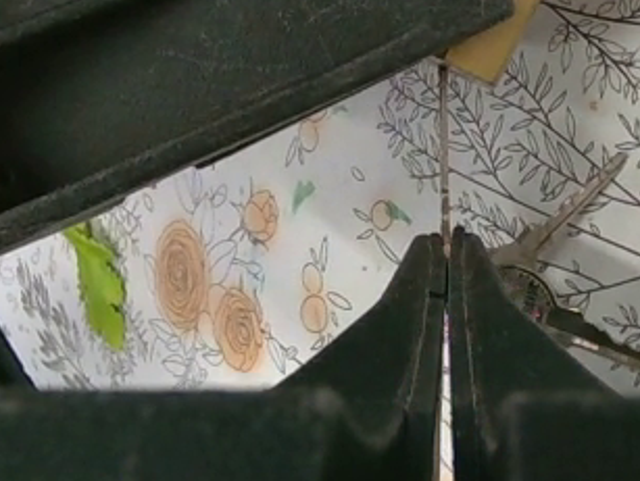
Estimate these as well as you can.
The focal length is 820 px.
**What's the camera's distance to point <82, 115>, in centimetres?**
11.7 centimetres

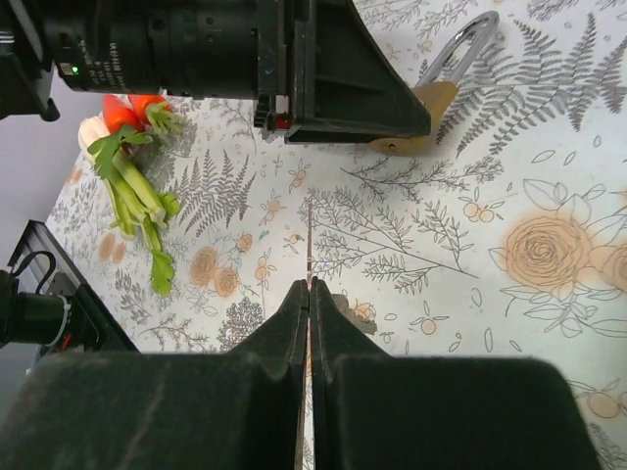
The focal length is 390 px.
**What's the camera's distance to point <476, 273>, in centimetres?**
22.6 centimetres

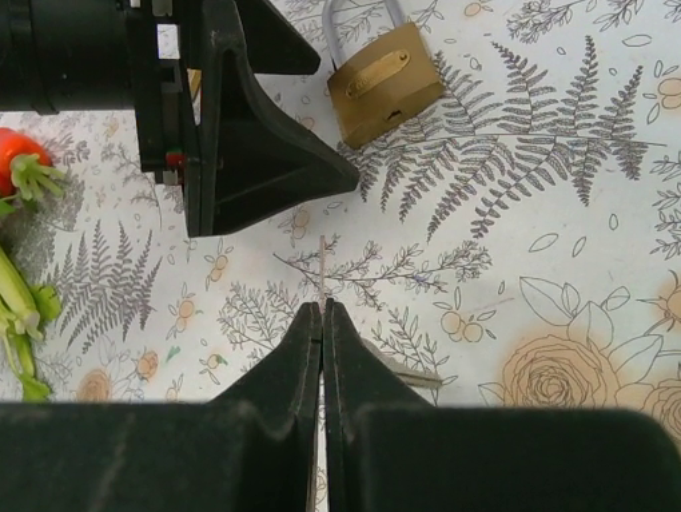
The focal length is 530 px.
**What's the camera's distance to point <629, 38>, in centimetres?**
21.6 centimetres

